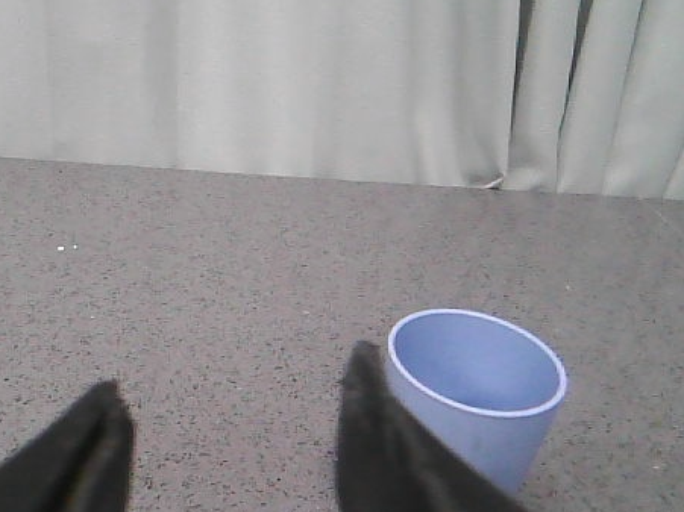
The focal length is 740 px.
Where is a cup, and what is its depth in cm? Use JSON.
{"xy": [469, 371], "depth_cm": 38.1}
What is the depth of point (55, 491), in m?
0.085
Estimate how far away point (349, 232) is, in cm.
67.8
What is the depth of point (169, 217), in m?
0.677
